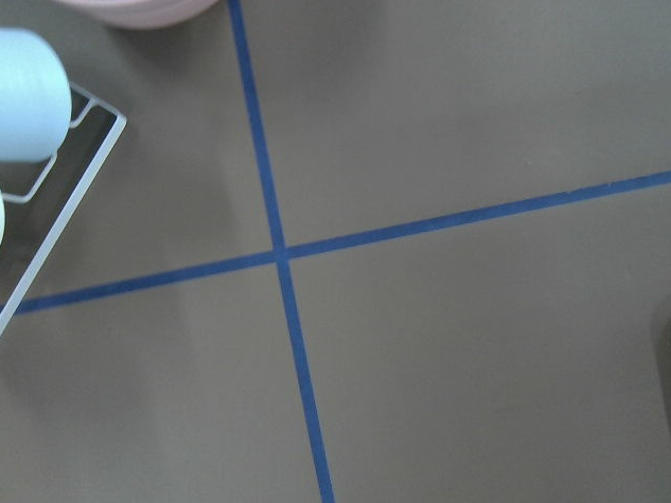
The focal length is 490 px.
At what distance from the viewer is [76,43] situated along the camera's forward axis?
1.276 ft

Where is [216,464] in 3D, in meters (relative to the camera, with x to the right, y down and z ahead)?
(-0.091, 0.164, 0.379)

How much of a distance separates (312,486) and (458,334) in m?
0.164

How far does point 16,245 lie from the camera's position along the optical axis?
1.245 ft

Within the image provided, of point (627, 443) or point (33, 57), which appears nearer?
point (33, 57)

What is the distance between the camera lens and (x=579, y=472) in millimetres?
387

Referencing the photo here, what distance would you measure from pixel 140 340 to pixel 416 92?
0.292 m

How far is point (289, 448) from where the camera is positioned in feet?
1.250

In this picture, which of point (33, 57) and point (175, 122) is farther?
point (175, 122)

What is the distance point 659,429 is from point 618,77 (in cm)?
28.6

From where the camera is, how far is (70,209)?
0.381 meters

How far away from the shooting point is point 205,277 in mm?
385

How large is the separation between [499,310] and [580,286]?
68 millimetres

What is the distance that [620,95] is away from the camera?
15.77 inches

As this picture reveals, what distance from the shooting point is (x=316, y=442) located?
0.382 metres

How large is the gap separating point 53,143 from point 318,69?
0.659 ft

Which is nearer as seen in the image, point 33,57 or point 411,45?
point 33,57

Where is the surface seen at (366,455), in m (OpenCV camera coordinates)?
(0.024, 0.159, 0.383)

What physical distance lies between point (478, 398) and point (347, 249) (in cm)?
15.7

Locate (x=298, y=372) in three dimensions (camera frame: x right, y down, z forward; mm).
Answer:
(-29, 94, 384)

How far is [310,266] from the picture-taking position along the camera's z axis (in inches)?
15.26
